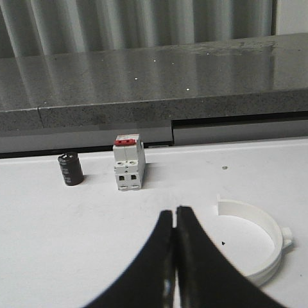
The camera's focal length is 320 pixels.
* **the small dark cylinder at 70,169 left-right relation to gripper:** left
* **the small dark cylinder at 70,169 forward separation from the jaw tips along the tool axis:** 344 millimeters
